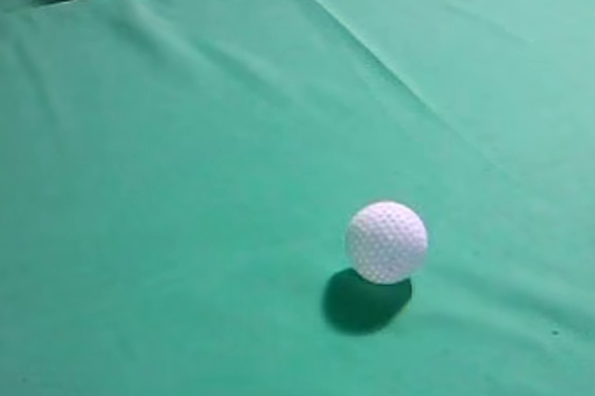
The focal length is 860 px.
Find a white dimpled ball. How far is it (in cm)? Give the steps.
Pixel: (388, 239)
Edges: (387, 201), (387, 283)
Span in pixels = 283 − 201 = 82 px
Actual span ≈ 3.8 cm
Distance = focal length × actual span ÷ span in pixels = 860 × 3.8 ÷ 82 = 39.9 cm
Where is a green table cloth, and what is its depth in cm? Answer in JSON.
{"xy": [86, 201], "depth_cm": 47.7}
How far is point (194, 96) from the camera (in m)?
0.562
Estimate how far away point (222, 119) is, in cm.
54.1
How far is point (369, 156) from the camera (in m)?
0.505
